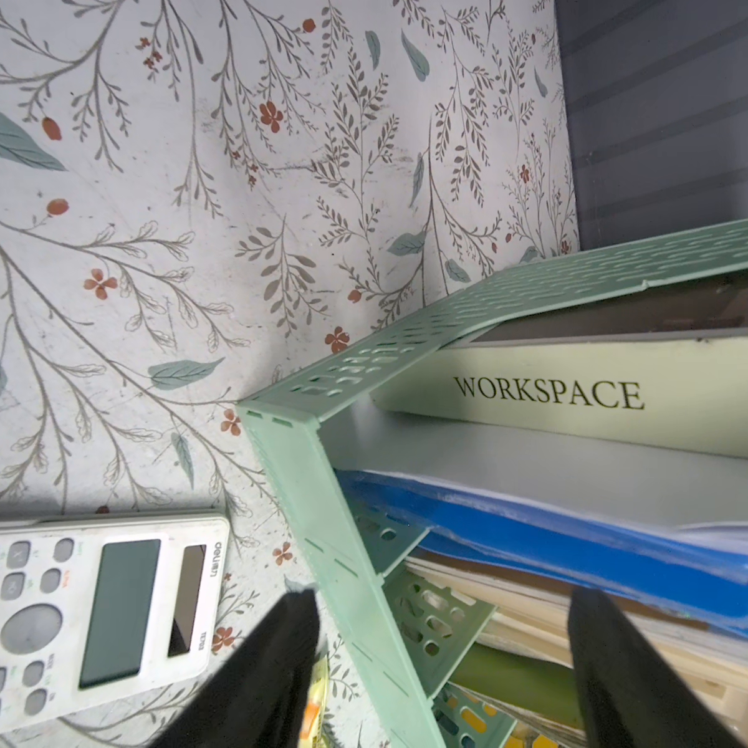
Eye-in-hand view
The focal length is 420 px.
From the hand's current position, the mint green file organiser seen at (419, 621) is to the left.
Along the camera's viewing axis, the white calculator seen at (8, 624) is 0.168 m out.
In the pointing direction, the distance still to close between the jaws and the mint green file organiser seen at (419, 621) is 0.111 m.
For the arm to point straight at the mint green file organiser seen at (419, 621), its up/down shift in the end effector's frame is 0.168 m down.
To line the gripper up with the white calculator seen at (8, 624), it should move 0.172 m left and 0.072 m down.
